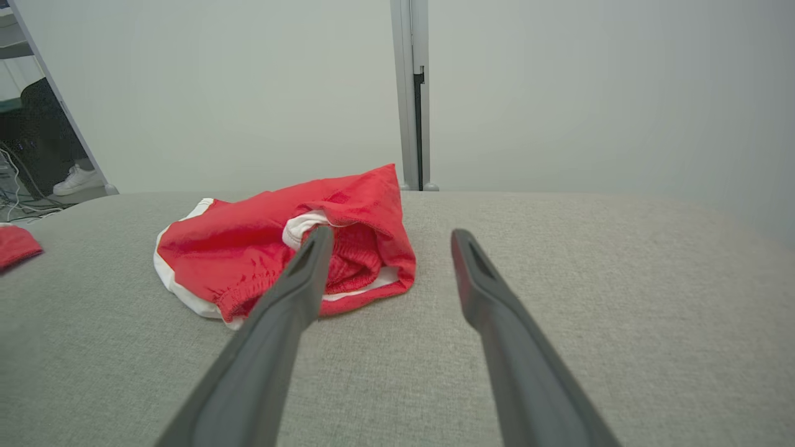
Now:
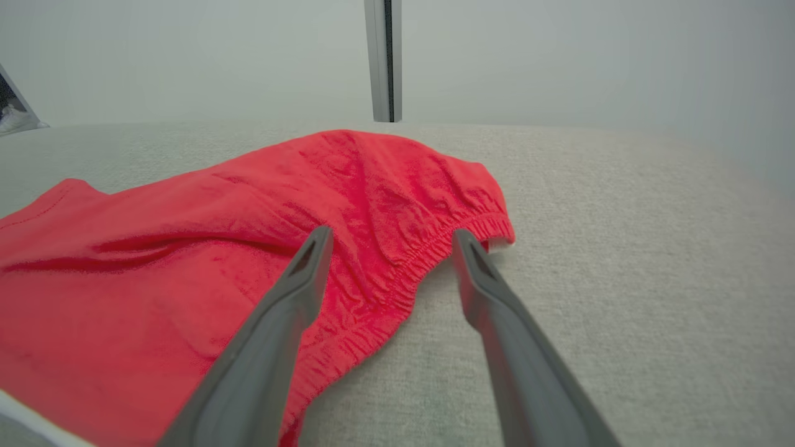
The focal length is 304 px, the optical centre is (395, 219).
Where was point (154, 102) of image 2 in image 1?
[212, 169]
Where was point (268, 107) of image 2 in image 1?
[311, 173]
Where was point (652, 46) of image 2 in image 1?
[661, 112]
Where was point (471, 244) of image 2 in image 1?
on the gripper
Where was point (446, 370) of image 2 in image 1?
[491, 422]
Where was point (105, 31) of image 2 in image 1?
[176, 112]
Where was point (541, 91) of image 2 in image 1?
[559, 154]
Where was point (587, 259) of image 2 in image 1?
[607, 324]
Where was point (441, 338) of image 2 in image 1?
[486, 395]
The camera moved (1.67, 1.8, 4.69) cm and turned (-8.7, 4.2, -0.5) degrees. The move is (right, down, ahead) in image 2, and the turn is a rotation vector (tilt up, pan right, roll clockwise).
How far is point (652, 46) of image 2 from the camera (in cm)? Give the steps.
Match in image 1: (661, 112)
Lens distortion: too large to triangulate
Depth by eye ~ 50.4 cm
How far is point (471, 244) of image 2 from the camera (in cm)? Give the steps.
Match in image 1: it moves with the camera, so can't triangulate
Depth by eye ~ 9.6 cm
